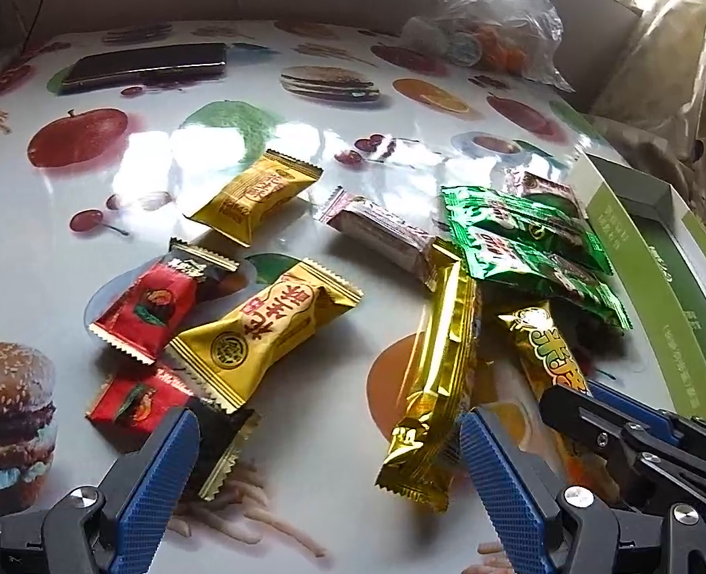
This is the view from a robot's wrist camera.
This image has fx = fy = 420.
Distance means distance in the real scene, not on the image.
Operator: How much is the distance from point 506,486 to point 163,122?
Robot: 304 millimetres
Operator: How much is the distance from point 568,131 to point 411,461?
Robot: 446 millimetres
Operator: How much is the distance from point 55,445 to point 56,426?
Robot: 8 millimetres
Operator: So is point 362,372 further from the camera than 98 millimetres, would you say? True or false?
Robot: True
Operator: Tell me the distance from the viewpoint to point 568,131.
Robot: 423 millimetres
